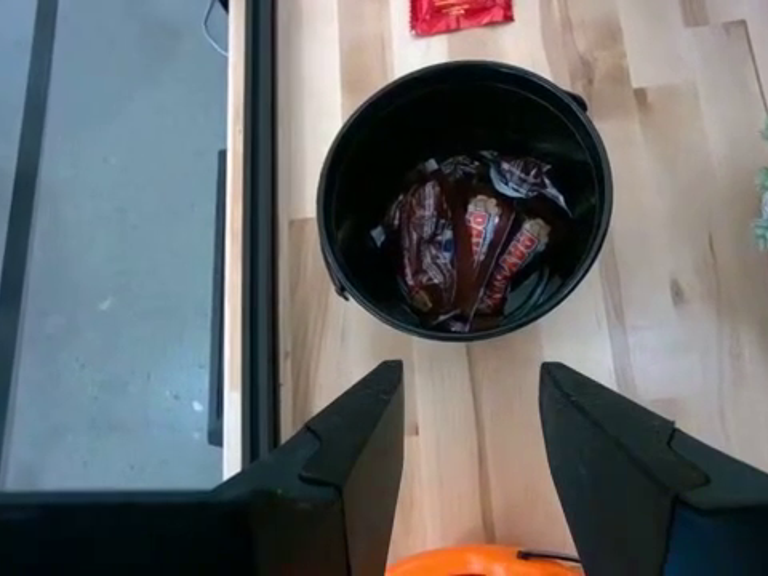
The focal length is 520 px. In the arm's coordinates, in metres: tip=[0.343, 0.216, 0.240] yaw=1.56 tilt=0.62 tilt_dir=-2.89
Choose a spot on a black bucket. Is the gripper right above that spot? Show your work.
Black bucket: at (461, 196)
Where the gripper would land: (512, 411)
Error right in the image ~ -0.023 m
Error up in the image ~ 0.131 m
Image right, in the arm's axes = (cos(yaw), sin(yaw)) = (cos(1.56), sin(1.56)) = (0.011, 1.000)
Image up, in the arm's axes = (-sin(yaw), cos(yaw)) = (-1.000, 0.011)
Move = error right * image right + error up * image up = -0.023 * (0.011, 1.000) + 0.131 * (-1.000, 0.011) = (-0.131, -0.022) m
New position = tip + move = (0.343, 0.216) + (-0.131, -0.022) = (0.212, 0.194) m
Distance to move = sqrt((-0.131)**2 + (-0.022)**2) = 0.133 m
Lined up (within 0.02 m)? 0.133 >= 0.02, so no
